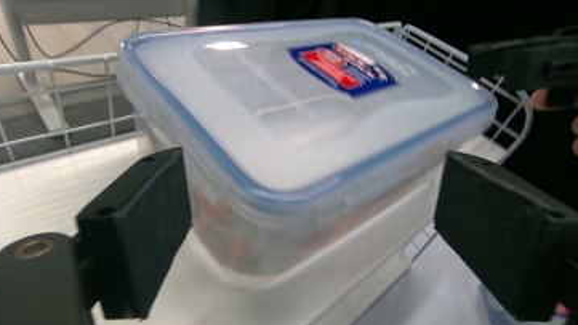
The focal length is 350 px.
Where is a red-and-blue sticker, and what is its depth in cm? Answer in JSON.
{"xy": [338, 64], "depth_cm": 19.9}
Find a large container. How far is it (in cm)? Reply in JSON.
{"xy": [311, 111], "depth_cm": 15.7}
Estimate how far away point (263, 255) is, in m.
0.143
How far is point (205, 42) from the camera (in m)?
0.179
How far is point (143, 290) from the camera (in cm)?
7.8
